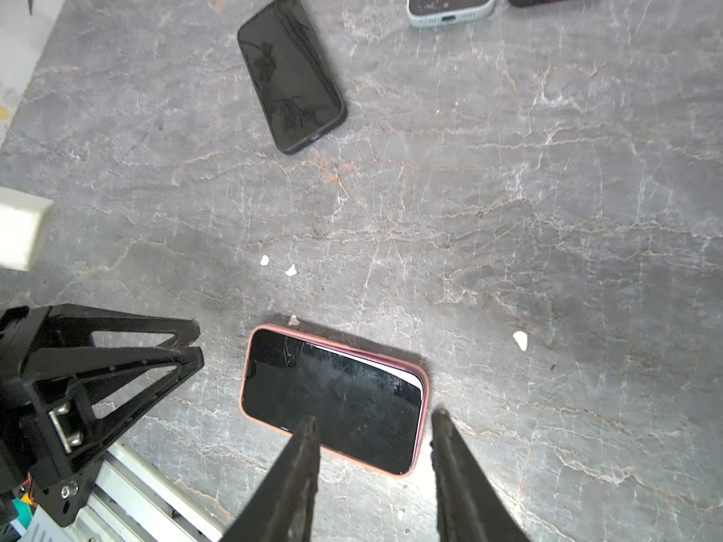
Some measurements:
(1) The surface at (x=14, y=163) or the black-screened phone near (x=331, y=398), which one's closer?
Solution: When the black-screened phone near (x=331, y=398) and the surface at (x=14, y=163) are compared by distance to the camera, the closer is the black-screened phone near (x=331, y=398).
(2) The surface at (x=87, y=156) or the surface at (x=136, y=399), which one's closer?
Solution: When the surface at (x=136, y=399) and the surface at (x=87, y=156) are compared by distance to the camera, the closer is the surface at (x=136, y=399).
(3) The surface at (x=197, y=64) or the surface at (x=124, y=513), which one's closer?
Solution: When the surface at (x=124, y=513) and the surface at (x=197, y=64) are compared by distance to the camera, the closer is the surface at (x=124, y=513).
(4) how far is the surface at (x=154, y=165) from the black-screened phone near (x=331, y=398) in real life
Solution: From the black-screened phone near (x=331, y=398) to the surface at (x=154, y=165) it is 30.7cm.
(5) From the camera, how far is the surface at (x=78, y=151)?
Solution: Judging by eye, the surface at (x=78, y=151) is 38.9cm from the camera.
